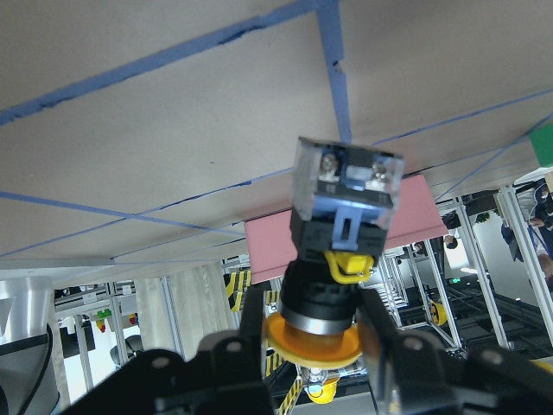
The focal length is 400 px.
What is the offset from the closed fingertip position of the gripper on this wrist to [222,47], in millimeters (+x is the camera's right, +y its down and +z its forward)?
(-38, -108, 17)

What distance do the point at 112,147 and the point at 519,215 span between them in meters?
1.23

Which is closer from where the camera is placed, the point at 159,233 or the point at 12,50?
the point at 12,50

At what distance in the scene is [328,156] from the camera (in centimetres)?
13.0

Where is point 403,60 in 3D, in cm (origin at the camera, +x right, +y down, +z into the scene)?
(7.0, -8.5, 23.4)

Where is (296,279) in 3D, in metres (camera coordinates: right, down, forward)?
(0.005, 0.025, 0.140)

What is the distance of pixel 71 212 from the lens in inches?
13.91

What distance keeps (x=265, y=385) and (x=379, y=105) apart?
0.25m

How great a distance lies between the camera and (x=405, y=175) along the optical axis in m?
0.62

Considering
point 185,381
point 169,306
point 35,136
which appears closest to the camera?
point 185,381

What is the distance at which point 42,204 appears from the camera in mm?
313

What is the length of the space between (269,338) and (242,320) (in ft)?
0.08

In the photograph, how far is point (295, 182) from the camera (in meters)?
0.14

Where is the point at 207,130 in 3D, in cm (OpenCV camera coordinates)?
(-4.8, -4.9, 25.9)

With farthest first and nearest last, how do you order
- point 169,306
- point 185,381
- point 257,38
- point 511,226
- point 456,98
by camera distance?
1. point 169,306
2. point 511,226
3. point 456,98
4. point 257,38
5. point 185,381

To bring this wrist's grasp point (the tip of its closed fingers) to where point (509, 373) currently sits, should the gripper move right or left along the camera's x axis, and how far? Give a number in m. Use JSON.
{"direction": "right", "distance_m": 0.042}

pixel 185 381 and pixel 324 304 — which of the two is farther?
pixel 324 304

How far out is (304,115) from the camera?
27.6cm

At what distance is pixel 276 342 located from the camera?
0.465 ft

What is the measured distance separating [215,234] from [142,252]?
0.12 meters

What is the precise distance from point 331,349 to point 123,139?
172 mm

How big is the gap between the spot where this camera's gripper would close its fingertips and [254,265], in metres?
0.49

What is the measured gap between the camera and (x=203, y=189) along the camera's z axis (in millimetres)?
396

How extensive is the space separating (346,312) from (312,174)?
5.1 cm

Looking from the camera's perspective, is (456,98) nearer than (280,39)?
No

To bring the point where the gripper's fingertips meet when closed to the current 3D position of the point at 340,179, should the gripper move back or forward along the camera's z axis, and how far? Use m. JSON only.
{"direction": "back", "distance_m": 0.028}

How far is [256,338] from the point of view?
11.6 cm
